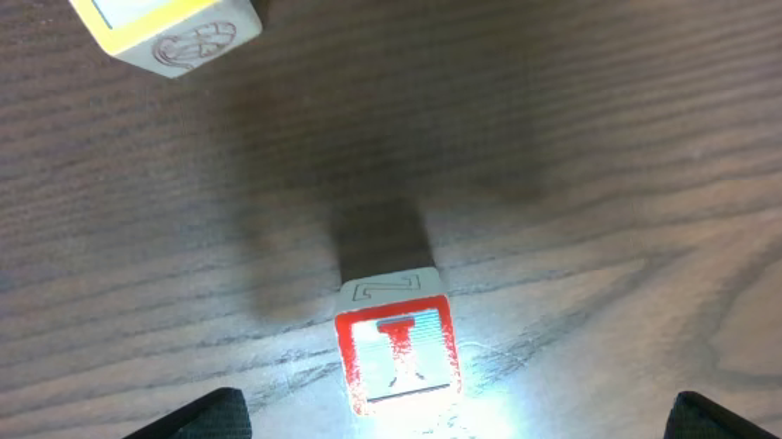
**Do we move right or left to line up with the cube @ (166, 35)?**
left

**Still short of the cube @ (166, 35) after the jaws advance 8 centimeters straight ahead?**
No

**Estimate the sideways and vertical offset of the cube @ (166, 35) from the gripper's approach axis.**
Left by 6.2 centimeters, up by 7.1 centimeters

